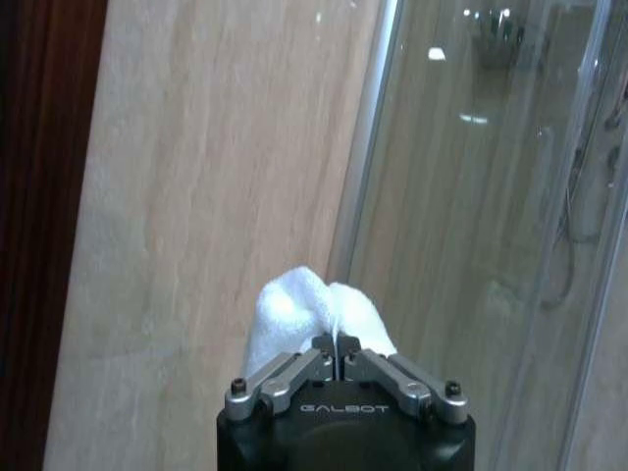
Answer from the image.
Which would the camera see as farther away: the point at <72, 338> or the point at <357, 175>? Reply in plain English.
Seen from the camera, of the point at <72, 338> and the point at <357, 175> the further one is the point at <357, 175>.
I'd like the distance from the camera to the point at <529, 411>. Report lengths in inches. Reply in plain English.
The distance from the camera to the point at <529, 411> comes out to 19.6 inches.
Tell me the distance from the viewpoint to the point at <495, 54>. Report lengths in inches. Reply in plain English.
The distance from the camera to the point at <495, 54> comes out to 22.4 inches.
